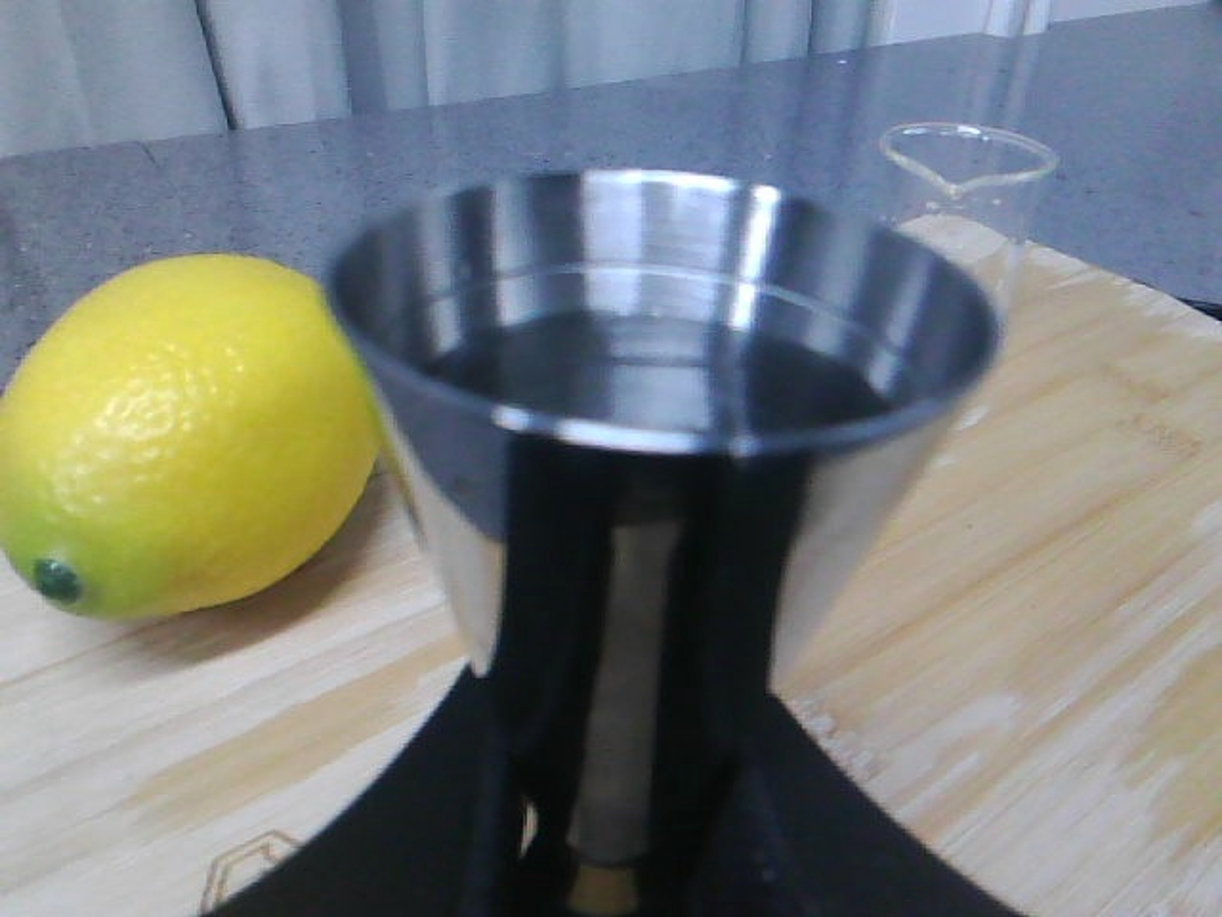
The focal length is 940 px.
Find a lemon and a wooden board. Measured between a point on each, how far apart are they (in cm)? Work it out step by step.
Lemon: pixel (188, 428), depth ≈ 16.2 cm
Wooden board: pixel (1012, 677), depth ≈ 19.0 cm
Offset across the image ≈ 16.1 cm
Depth offset = 19.0 - 16.2 = 2.8 cm
Total distance = √(offset across the image² + depth offset²) = √(16.1² + 2.8²) = 16.3 cm
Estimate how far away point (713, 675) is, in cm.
6.8
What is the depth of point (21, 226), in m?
0.41
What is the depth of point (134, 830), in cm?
15.3
